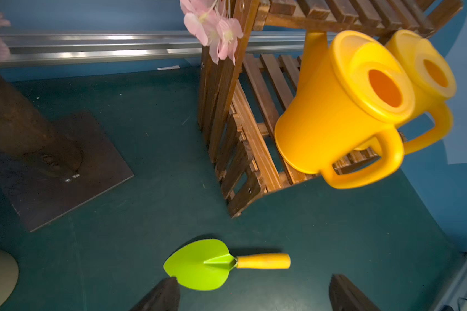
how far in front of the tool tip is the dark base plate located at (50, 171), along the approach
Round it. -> approximately 16 cm
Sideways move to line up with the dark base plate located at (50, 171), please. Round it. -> left 27 cm
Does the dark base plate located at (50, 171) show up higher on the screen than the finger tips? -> yes
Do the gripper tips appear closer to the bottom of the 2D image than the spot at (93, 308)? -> no
